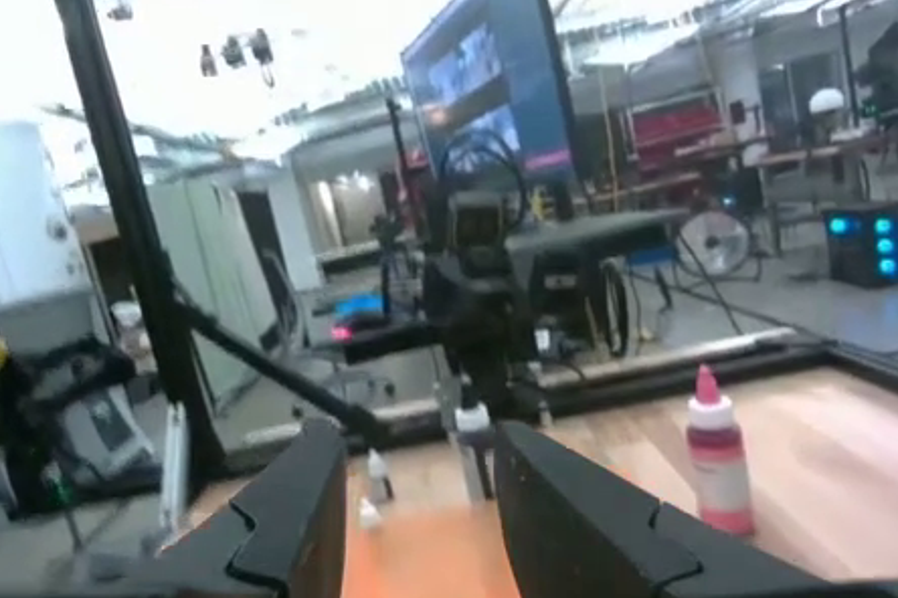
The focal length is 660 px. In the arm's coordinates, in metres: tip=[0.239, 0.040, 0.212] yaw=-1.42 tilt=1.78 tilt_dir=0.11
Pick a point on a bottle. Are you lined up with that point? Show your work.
Bottle: at (716, 451)
Where the gripper would land if lowered straight down: below the picture
Error right in the picture ≈ 0.205 m
Error up in the picture ≈ 0.320 m
Picture right, in the arm's axes = (cos(yaw), sin(yaw)) = (cos(-1.42), sin(-1.42)) = (0.150, -0.989)
Picture up, in the arm's axes = (-sin(yaw), cos(yaw)) = (0.989, 0.150)
Move = error right × picture right + error up × picture up = 0.205 × (0.150, -0.989) + 0.320 × (0.989, 0.150) = (0.347, -0.155) m
Target = tip + move = (0.239, 0.040) + (0.347, -0.155) = (0.586, -0.115) m
Length of the move = √(0.347² + (-0.155)²) = 0.380 m
Lined up (within 0.02 m)? 0.380 ≥ 0.02, so no
